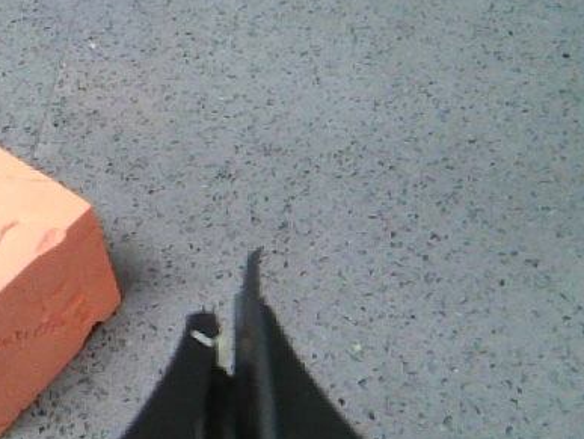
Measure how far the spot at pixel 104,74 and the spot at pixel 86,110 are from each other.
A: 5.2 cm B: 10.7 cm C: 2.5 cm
C
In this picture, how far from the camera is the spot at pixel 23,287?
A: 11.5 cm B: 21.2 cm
B
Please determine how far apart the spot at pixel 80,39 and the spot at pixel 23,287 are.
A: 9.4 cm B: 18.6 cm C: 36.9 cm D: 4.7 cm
B
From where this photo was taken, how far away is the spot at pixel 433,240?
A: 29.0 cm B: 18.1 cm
A
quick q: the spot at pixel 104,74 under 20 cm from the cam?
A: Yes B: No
B
